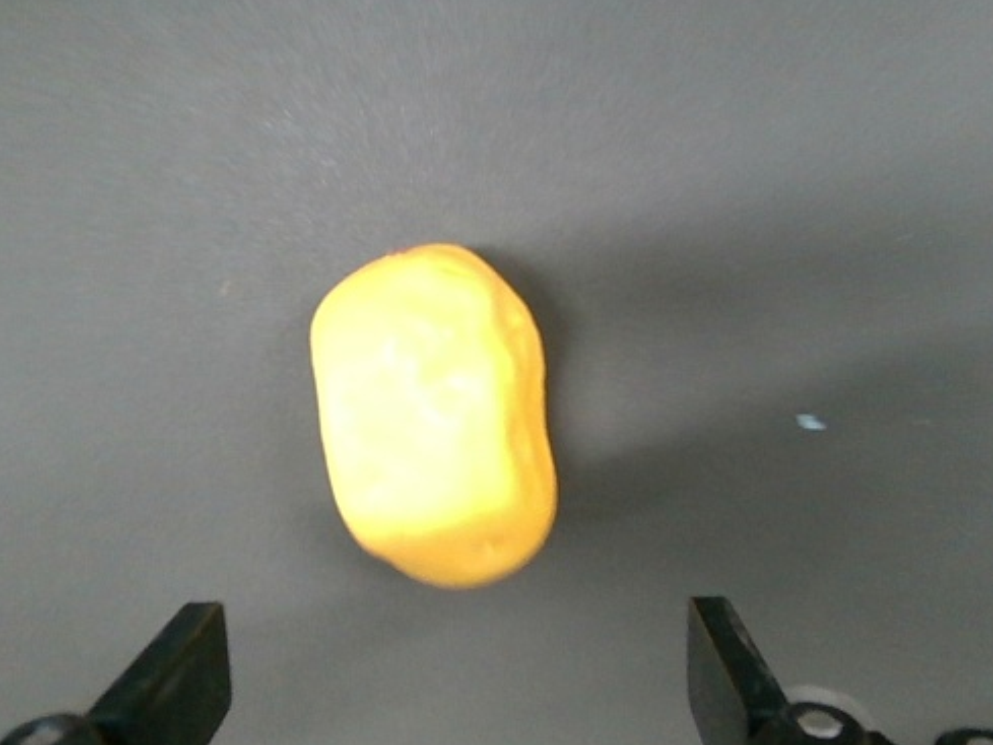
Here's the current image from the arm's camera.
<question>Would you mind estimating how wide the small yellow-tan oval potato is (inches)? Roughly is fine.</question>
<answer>2 inches</answer>
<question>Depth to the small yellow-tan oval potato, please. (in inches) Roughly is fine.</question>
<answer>8 inches</answer>
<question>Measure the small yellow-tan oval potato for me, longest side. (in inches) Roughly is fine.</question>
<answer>3 inches</answer>
